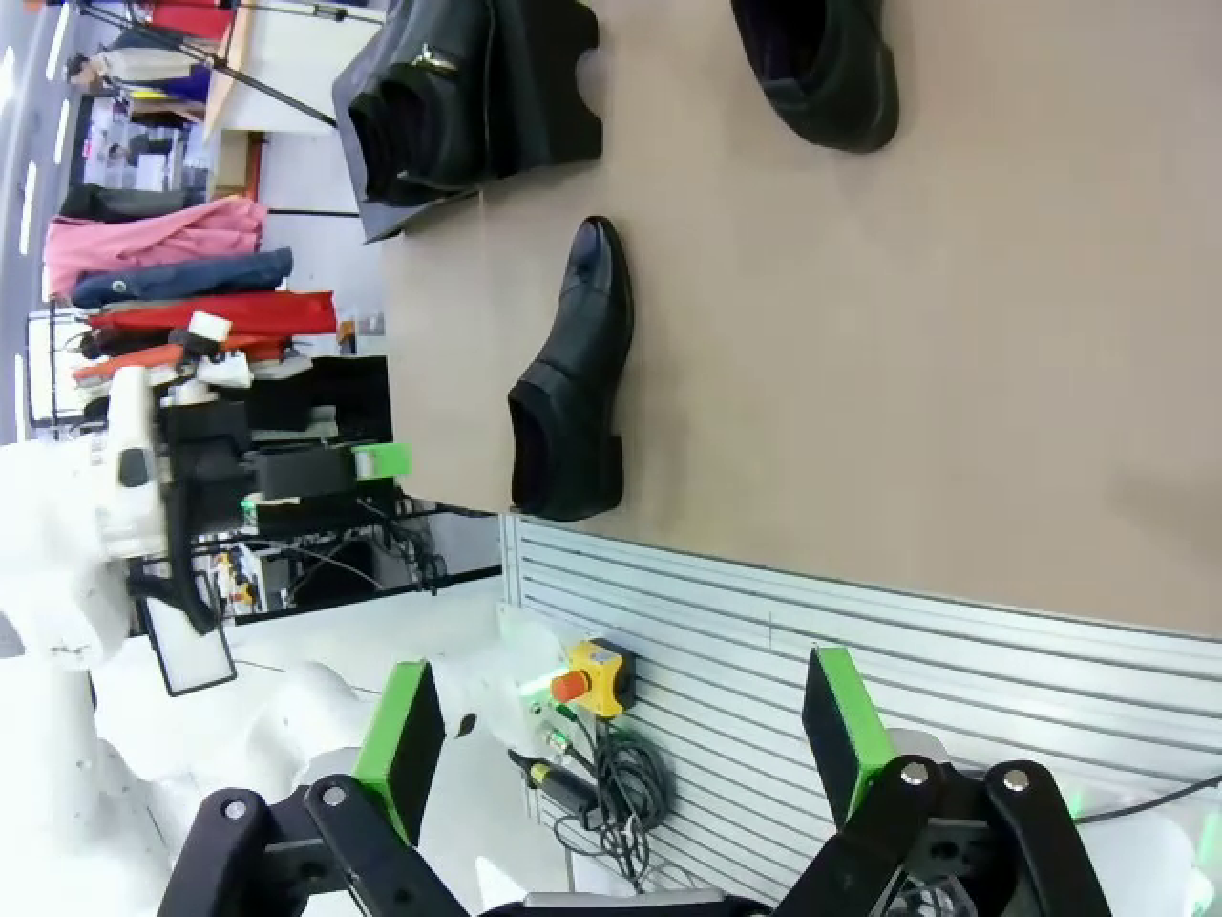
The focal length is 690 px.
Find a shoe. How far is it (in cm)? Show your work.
Pixel: (562, 402)
Edges: (561, 520), (579, 227)
Apparent span = sqrt((579 - 561)^2 + (520 - 227)^2) = 294 px
Real span: about 26.3 cm
Depth = focal length * real span / apparent span = 690 * 26.3 / 294 = 61.7 cm
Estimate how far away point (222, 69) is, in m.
1.858
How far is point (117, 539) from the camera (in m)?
0.361
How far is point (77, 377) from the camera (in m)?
1.421
